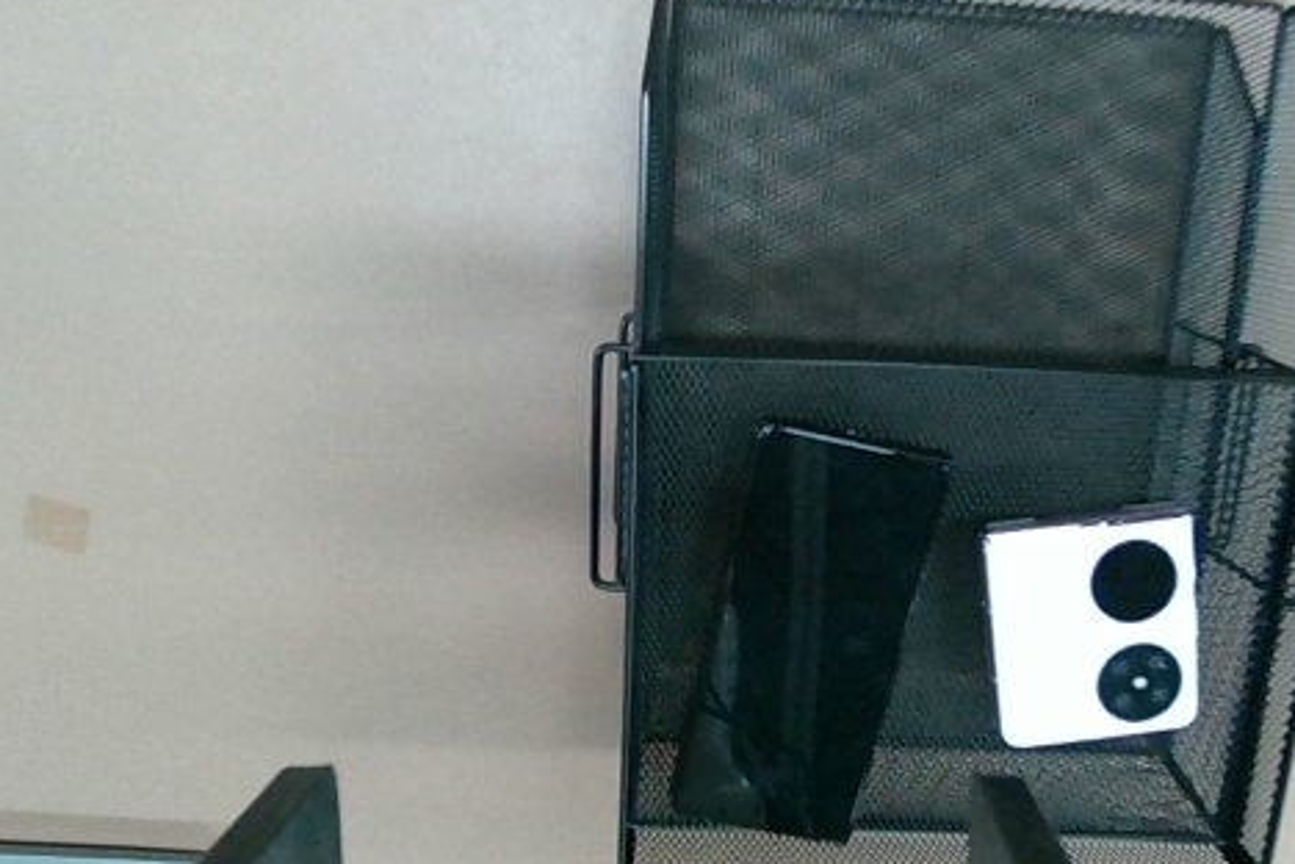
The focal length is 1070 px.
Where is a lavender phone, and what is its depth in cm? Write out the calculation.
Location: (1094, 621)
Edges: (989, 638), (1199, 619)
Span in the image = sqrt((1199 - 989)^2 + (638 - 619)^2) = 211 px
True span: about 7.7 cm
Distance from the camera = focal length * true span / span in the image = 1070 * 7.7 / 211 = 39.0 cm
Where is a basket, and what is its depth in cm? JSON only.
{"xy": [950, 153], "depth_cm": 48.5}
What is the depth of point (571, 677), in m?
0.540
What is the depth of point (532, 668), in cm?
53.8
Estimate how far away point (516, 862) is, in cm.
56.3
